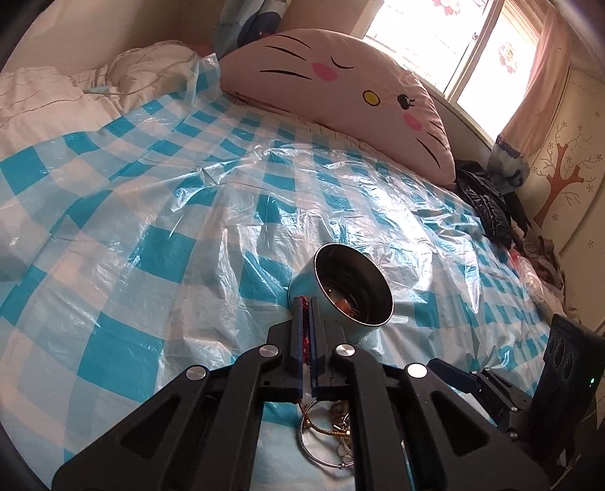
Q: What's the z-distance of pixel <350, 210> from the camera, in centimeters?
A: 40.9 cm
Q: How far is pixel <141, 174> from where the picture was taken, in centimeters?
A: 23.1 cm
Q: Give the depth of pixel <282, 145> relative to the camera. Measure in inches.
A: 21.7 in
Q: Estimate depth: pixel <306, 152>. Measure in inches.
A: 22.9 in
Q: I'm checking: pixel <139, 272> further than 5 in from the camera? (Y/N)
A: Y
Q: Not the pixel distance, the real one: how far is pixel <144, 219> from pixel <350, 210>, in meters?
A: 0.328 m
